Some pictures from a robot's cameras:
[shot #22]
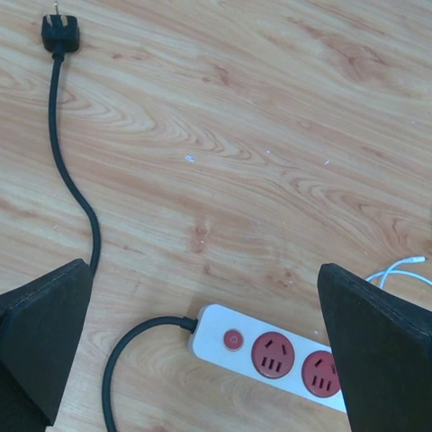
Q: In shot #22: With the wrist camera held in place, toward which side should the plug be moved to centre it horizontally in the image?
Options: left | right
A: right
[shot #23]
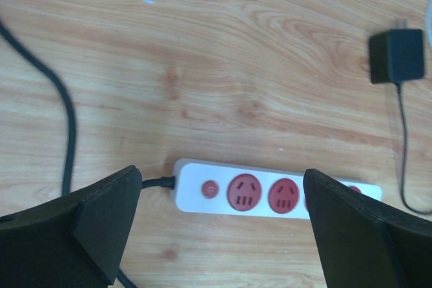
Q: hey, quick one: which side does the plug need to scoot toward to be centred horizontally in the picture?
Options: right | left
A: left
